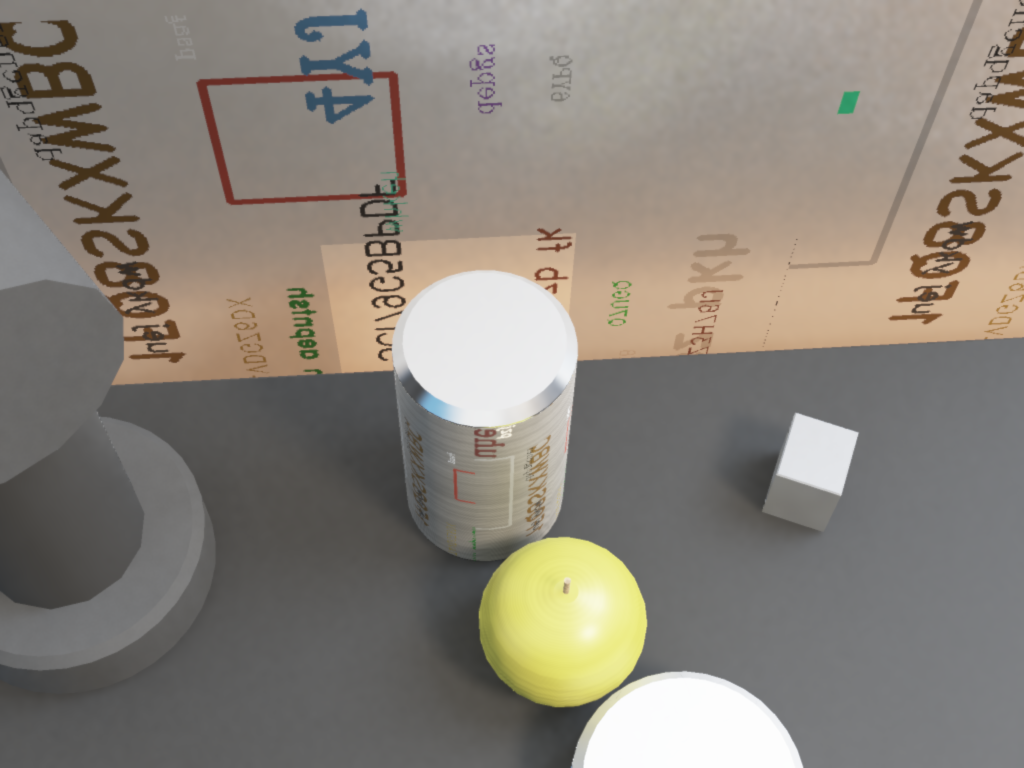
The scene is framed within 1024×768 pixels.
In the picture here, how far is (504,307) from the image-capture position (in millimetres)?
504

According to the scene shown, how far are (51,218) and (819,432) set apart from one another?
1.091 ft

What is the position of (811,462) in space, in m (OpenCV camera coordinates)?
(0.122, 0.032, 0.572)

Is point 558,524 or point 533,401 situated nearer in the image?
point 533,401

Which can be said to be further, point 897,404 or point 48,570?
point 897,404

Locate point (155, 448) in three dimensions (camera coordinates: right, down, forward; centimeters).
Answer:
(-14.5, 2.6, 57.1)

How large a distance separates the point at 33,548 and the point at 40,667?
2.38 inches

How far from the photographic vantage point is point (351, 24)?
20.07 inches

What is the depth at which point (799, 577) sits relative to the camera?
1.917 ft

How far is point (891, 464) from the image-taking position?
612 millimetres

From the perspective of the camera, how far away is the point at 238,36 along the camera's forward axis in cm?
51.1

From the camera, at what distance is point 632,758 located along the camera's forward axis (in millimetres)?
509

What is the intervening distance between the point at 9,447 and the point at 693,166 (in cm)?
30.7

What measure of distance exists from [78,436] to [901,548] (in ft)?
1.10

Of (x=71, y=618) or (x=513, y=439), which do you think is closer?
(x=513, y=439)

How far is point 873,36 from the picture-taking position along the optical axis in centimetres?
53.4

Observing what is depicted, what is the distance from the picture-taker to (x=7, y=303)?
1.216 feet
